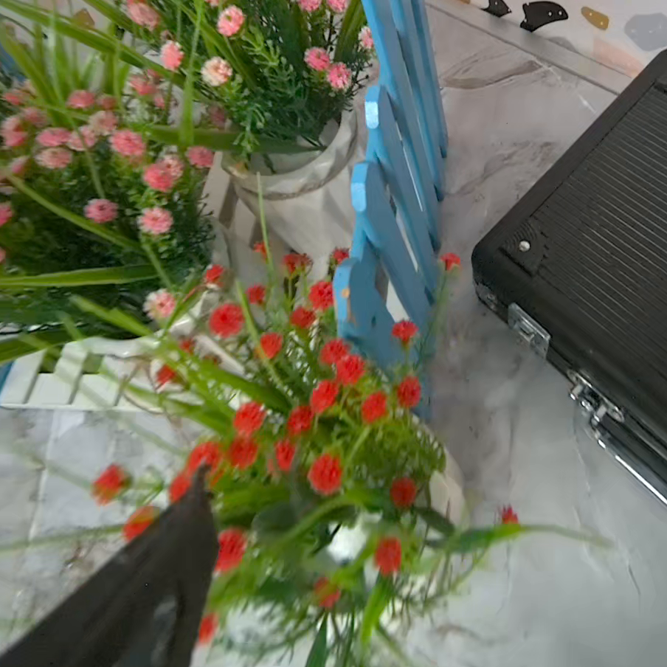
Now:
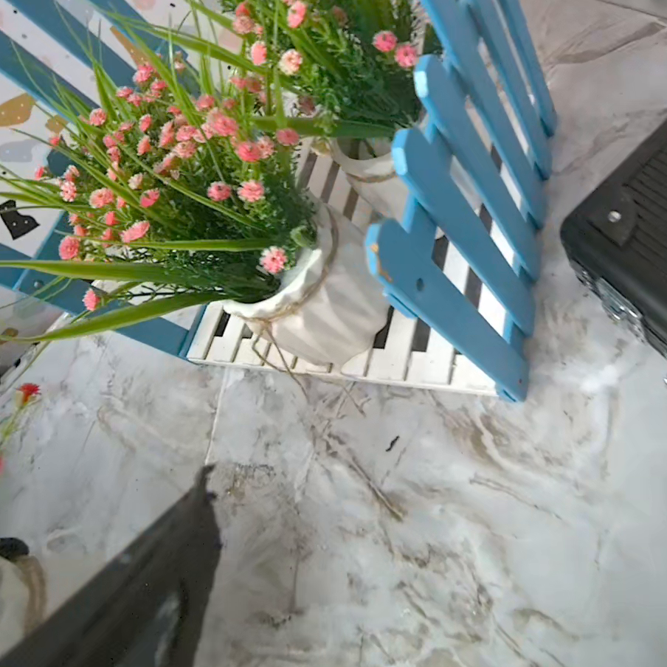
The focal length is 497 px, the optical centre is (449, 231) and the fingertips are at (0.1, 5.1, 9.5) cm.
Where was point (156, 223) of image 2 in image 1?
[4, 249]
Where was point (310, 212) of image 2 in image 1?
[208, 236]
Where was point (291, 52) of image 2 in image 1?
[217, 60]
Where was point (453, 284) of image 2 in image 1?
[392, 317]
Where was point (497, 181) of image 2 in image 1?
[416, 208]
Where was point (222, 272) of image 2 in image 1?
[91, 305]
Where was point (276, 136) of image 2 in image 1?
[187, 154]
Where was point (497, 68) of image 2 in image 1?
[416, 95]
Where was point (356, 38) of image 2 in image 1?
[279, 50]
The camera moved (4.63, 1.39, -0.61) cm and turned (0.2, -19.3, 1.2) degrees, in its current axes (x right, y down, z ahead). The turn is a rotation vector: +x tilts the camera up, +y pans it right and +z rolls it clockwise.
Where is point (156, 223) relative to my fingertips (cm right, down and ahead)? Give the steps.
In image 1: (4, 249)
Lens distortion: small
With the camera's turn undone = (4, 249) rotated by (-0.2, 19.3, -1.2) degrees = (243, 253)
Shift in x = 243 - 156 = 87 px
Pixels from centre = 243 - 449 = -206 px
Depth = (focal length × move right - pixels from centre × move ahead) / shift = (497 × 4.63 - (-206) × (-0.61)) / 87 = (2301.11 - 125.66) / 87 = 2175.45 / 87 = 25.0 cm
Right of the camera = (x - centre x) × depth / focal length = (156 - 449) × 25.0 / 497 = -14.7 cm
Down from the camera = (y - centre y) × depth / focal length = (223 - 231) × 25.0 / 497 = -0.4 cm
From the fingertips = (right, down, depth) - fingertips = (-14.7, -0.4, 25.0) - (0.1, 5.1, 9.5) = (-14.8, -5.5, 15.5) cm
Between the fingers? no
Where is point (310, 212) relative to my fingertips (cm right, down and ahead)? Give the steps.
In image 1: (208, 236)
Lens distortion: small
With the camera's turn undone = (208, 236) rotated by (-0.2, 19.3, -1.2) degrees = (392, 240)
Shift in x = 392 - 310 = 82 px
Pixels from centre = 392 - 449 = -57 px
Depth = (focal length × move right - pixels from centre × move ahead) / shift = (497 × 4.63 - (-57) × (-0.61)) / 82 = (2301.11 - 34.77) / 82 = 2266.34 / 82 = 27.6 cm
Right of the camera = (x - centre x) × depth / focal length = (310 - 449) × 27.6 / 497 = -7.7 cm
Down from the camera = (y - centre y) × depth / focal length = (212 - 231) × 27.6 / 497 = -1.1 cm
From the fingertips = (right, down, depth) - fingertips = (-7.7, -1.1, 27.6) - (0.1, 5.1, 9.5) = (-7.8, -6.2, 18.1) cm
Between the fingers? no
